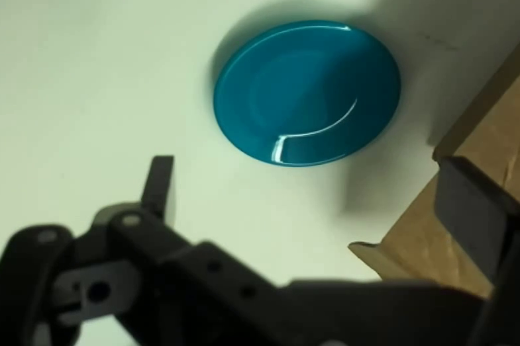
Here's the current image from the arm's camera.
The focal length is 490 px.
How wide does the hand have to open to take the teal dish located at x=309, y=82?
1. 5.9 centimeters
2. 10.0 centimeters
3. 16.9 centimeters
2
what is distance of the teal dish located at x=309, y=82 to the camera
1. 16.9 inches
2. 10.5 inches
2
